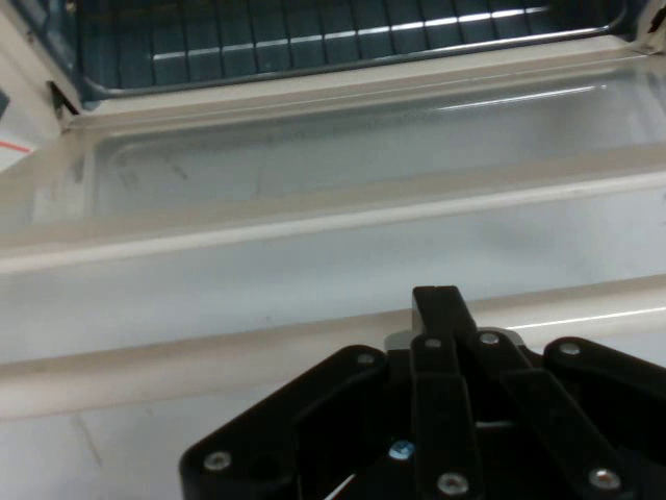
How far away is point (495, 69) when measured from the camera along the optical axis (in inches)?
18.14

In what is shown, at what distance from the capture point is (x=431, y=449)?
0.335 feet

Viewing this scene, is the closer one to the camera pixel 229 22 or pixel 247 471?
pixel 247 471

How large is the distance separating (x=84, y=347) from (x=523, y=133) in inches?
13.85

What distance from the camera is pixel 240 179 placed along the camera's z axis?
473 mm

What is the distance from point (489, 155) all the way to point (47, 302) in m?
0.34

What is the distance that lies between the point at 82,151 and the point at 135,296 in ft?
0.41

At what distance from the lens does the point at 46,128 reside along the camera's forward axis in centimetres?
43.5

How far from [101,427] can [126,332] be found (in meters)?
0.06

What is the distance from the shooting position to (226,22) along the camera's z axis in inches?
18.33

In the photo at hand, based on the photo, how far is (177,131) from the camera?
0.49 meters

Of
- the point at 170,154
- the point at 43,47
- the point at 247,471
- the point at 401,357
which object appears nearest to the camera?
the point at 247,471

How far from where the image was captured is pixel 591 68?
47.4cm

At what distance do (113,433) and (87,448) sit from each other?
0.060ft

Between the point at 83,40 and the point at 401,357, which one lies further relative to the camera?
the point at 83,40

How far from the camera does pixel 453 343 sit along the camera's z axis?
146 millimetres

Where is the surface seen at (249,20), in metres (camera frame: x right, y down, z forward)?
(-0.062, -0.169, 0.467)

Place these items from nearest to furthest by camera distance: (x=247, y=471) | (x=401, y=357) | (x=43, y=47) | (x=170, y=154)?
(x=247, y=471) < (x=401, y=357) < (x=43, y=47) < (x=170, y=154)

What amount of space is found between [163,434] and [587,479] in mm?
361

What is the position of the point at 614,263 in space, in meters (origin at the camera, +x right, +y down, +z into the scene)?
(0.194, 0.010, 0.439)

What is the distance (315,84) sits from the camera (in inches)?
17.74

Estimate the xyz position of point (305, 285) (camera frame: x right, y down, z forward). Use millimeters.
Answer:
(-20, 26, 442)

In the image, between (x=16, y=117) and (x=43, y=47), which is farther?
(x=16, y=117)
